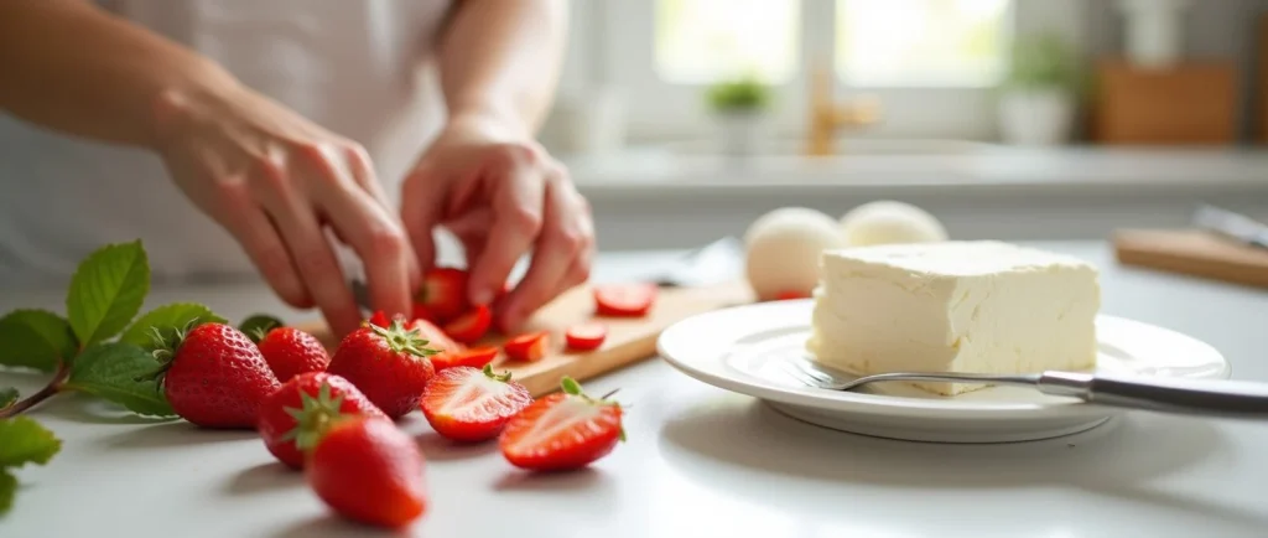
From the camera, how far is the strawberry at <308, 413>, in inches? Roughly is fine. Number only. 21
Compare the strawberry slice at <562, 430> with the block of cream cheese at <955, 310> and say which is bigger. block of cream cheese
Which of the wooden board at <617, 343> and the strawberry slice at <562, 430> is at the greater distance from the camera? wooden board
